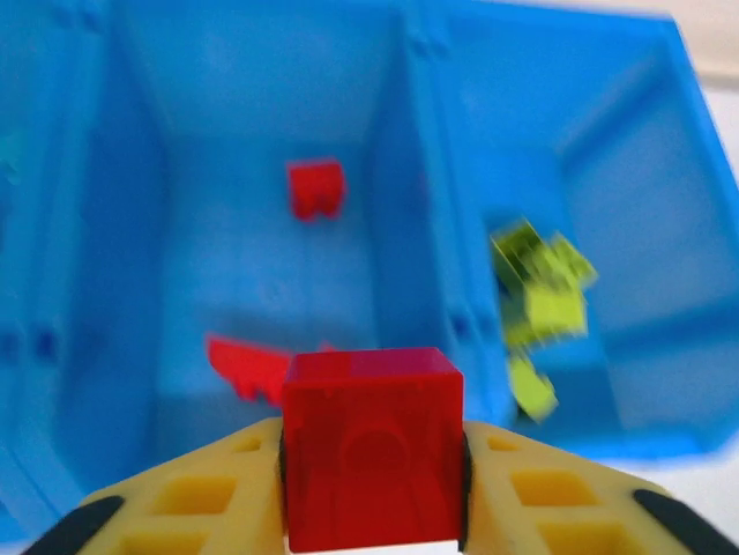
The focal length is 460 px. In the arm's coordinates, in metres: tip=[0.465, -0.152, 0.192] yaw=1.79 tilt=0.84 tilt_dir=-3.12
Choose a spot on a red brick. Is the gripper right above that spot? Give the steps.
Red brick: at (372, 444)
Going straight down, the gripper lands at: (377, 446)
Error right in the picture ≈ -0.005 m
Error up in the picture ≈ 0.000 m
Picture right, in the arm's axes = (cos(yaw), sin(yaw)) = (cos(1.79), sin(1.79)) = (-0.217, 0.976)
Picture up, in the arm's axes = (-sin(yaw), cos(yaw)) = (-0.976, -0.217)
Move = error right × picture right + error up × picture up = -0.005 × (-0.217, 0.976) + 0.000 × (-0.976, -0.217) = (0.001, -0.005) m
New position = tip + move = (0.465, -0.152) + (0.001, -0.005) = (0.466, -0.157) m
Distance to move = √(0.001² + (-0.005)²) = 0.005 m
Lined up (within 0.02 m)? 0.005 < 0.02, so yes
